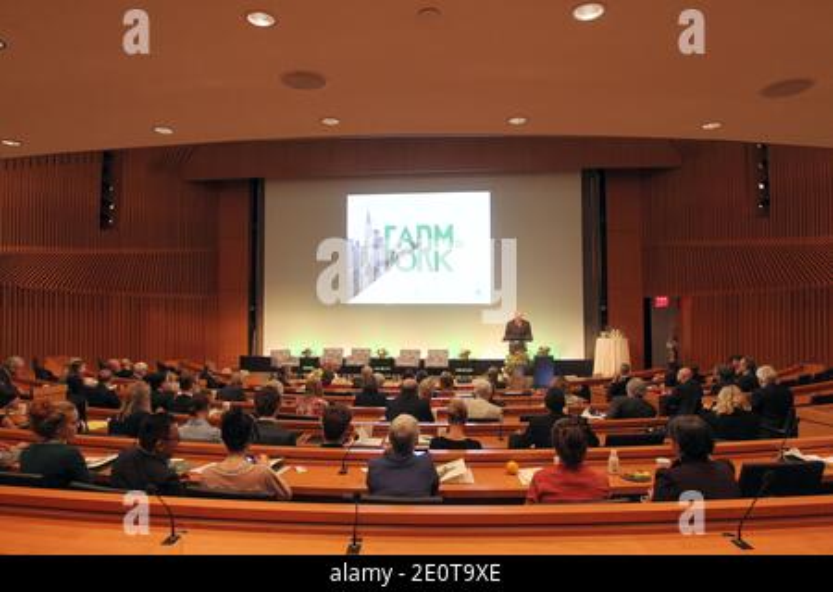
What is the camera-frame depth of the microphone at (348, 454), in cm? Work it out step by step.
Edge pixels: (352, 435), (340, 475)
True size parallel to the image plane ≈ 26.4 cm
Apparent size = √((352 − 340)² + (475 − 435)²) = 42 px
Focal length ≈ 590 px
Distance from the camera = focal length × true size / apparent size = 590 × 26.4 / 42 = 370.9 cm
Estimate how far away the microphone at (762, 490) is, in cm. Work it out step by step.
Edge pixels: (768, 471), (745, 550)
True size parallel to the image plane ≈ 29.6 cm
Apparent size = √((768 − 745)² + (550 − 471)²) = 82 px
Distance from the camera = focal length × true size / apparent size = 590 × 29.6 / 82 = 213.0 cm
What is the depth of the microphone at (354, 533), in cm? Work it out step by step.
Edge pixels: (360, 492), (352, 554)
True size parallel to the image plane ≈ 22.1 cm
Apparent size = √((360 − 352)² + (554 − 492)²) = 63 px
Distance from the camera = focal length × true size / apparent size = 590 × 22.1 / 63 = 207.0 cm
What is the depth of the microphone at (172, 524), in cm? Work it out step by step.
Edge pixels: (154, 485), (170, 545)
True size parallel to the image plane ≈ 22.7 cm
Apparent size = √((170 − 154)² + (545 − 485)²) = 62 px
Distance from the camera = focal length × true size / apparent size = 590 × 22.7 / 62 = 216.0 cm
